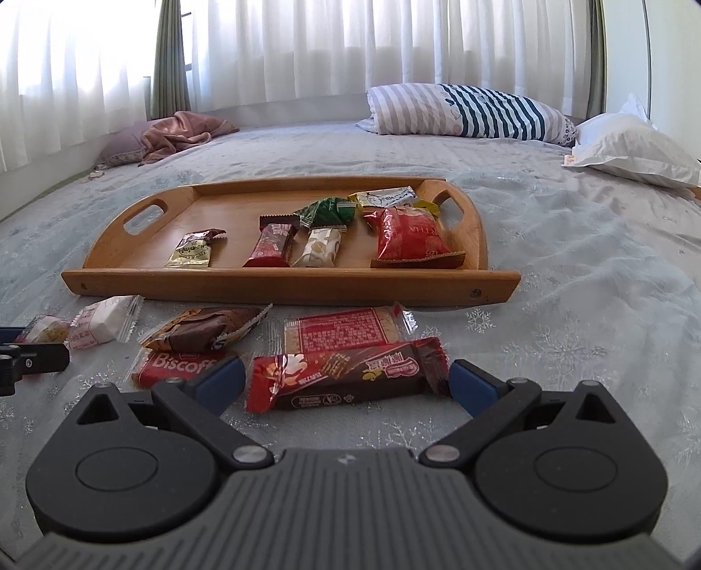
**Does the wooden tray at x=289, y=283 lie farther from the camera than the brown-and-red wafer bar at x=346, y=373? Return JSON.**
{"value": true}

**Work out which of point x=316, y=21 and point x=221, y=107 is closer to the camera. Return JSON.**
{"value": "point x=316, y=21"}

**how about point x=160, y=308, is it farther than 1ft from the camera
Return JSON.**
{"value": false}

